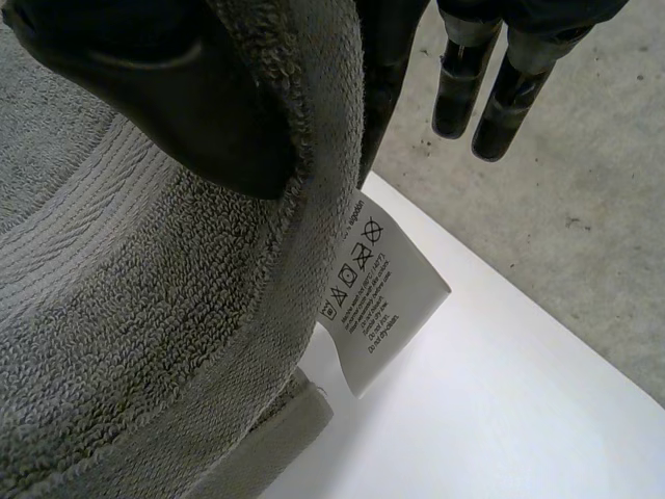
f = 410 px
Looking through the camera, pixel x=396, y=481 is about 0.243m away.
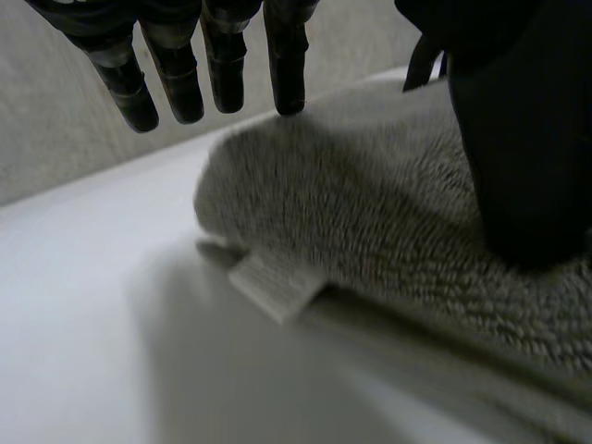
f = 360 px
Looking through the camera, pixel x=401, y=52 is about 0.803m away.
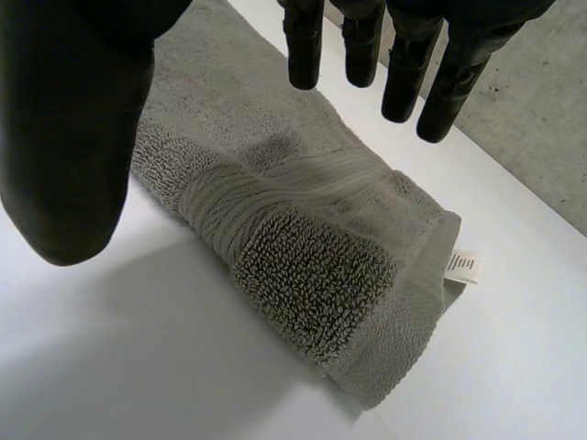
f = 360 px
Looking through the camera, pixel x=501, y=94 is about 0.553m away.
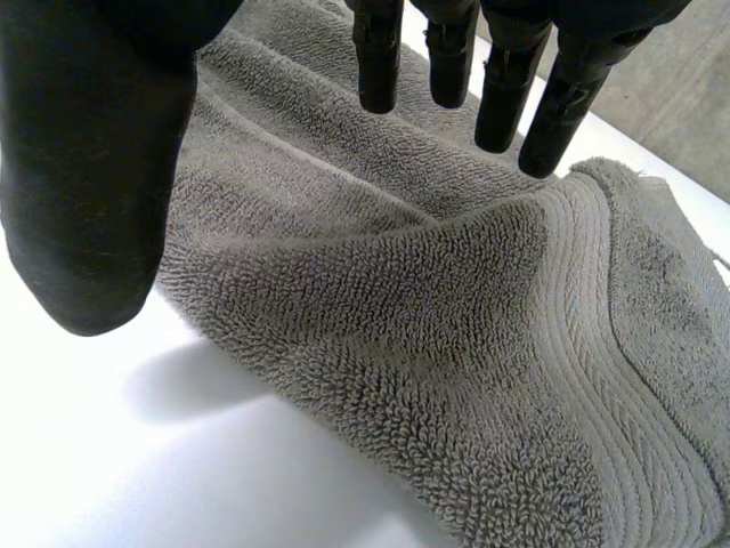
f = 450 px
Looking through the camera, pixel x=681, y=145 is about 0.557m away.
